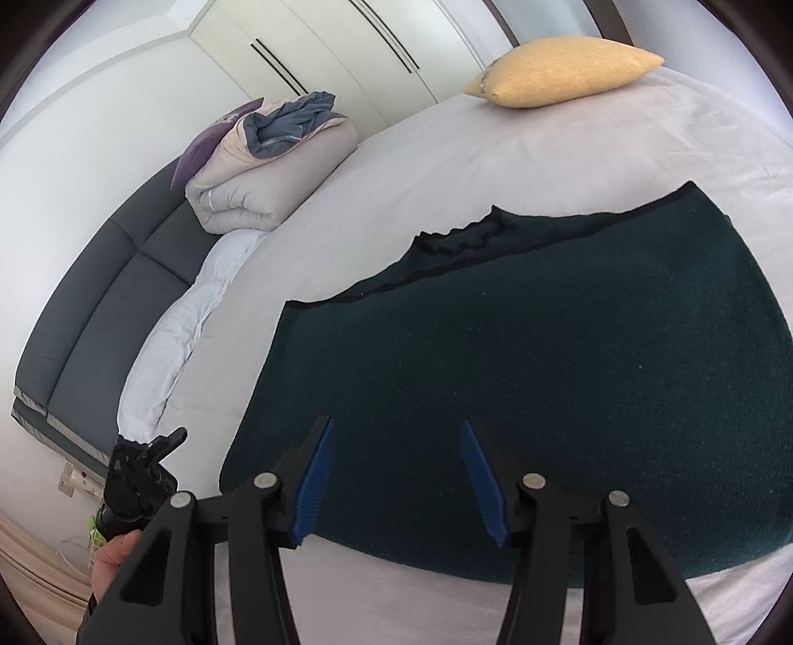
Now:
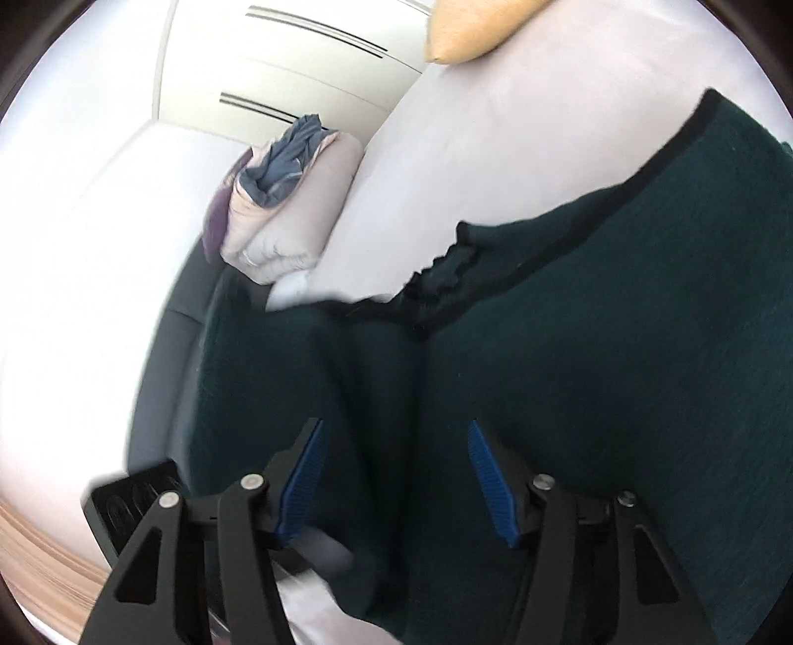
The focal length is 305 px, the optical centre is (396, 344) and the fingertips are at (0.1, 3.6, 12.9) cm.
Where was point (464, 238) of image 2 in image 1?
[495, 216]
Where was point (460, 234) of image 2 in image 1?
[493, 212]
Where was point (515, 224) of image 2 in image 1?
[538, 217]
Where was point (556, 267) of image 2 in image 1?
[573, 242]
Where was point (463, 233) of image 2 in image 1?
[495, 213]
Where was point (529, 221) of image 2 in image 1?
[550, 218]
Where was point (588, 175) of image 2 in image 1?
[595, 205]
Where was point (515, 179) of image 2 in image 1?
[538, 194]
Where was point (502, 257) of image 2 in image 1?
[523, 235]
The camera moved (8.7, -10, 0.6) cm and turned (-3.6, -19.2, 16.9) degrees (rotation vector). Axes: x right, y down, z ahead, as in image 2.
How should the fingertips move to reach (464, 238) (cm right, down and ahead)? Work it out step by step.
In image 1: (495, 216)
Lens distortion: too large to triangulate
Depth by eye ~ 21.9 cm
Right of the camera ~ 5.2 cm
Down from the camera ~ -8.1 cm
Offset = (right, down, depth) - fingertips = (5.2, -8.1, 21.9) - (0.1, 3.6, 12.9) = (5.1, -11.7, 9.0) cm
Between the fingers? no
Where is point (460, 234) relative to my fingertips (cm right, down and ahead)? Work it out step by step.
In image 1: (493, 212)
Lens distortion: too large to triangulate
Depth by eye ~ 22.1 cm
Right of the camera ~ 5.0 cm
Down from the camera ~ -8.5 cm
Offset = (right, down, depth) - fingertips = (5.0, -8.5, 22.1) - (0.1, 3.6, 12.9) = (4.9, -12.1, 9.2) cm
Between the fingers? no
